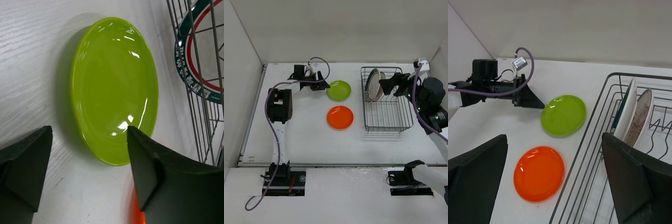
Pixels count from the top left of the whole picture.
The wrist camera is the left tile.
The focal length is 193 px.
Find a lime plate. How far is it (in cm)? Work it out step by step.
Pixel: (113, 91)
Endpoints: (114, 17), (114, 165)
Apparent span = 165 − 17 = 148 px
Physical span ≈ 14.4 cm
Depth = focal length × physical span / apparent span = 193 × 14.4 / 148 = 18.8 cm
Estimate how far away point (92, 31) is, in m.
0.164
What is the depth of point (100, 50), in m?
0.187
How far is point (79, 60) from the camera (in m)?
0.162
